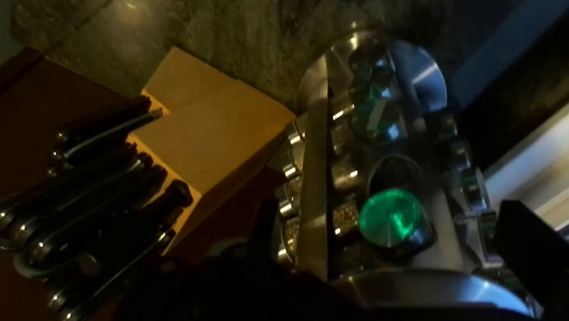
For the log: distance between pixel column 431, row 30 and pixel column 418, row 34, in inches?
0.6 inches
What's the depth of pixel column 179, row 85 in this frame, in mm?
470 millimeters
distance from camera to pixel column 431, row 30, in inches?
19.1 inches
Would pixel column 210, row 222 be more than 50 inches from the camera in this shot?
Nope
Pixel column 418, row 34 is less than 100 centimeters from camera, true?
Yep
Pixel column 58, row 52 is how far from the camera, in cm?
55.2 centimeters
